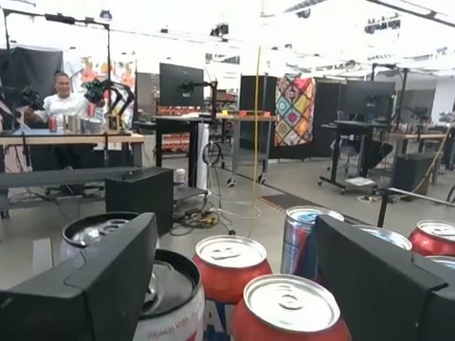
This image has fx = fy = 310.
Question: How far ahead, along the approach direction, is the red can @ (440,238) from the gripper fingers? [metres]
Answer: 0.145 metres

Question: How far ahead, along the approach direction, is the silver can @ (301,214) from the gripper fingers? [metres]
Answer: 0.163 metres

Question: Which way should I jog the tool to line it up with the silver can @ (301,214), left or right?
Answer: Right

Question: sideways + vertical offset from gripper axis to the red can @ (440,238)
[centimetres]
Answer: Right by 20.1 centimetres; down by 9.5 centimetres

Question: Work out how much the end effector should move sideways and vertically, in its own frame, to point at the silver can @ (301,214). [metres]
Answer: Right by 0.077 metres; down by 0.080 metres

